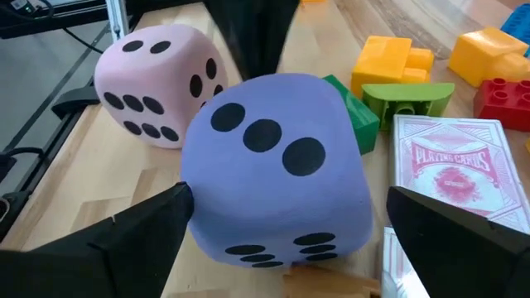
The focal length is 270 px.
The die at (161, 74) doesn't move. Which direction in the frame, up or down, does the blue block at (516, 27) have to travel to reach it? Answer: Down.
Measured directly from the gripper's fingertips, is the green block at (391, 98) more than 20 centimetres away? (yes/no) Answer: No.
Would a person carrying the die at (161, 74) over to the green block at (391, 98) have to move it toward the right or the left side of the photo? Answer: Right.
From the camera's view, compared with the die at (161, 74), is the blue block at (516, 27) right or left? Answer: Right.
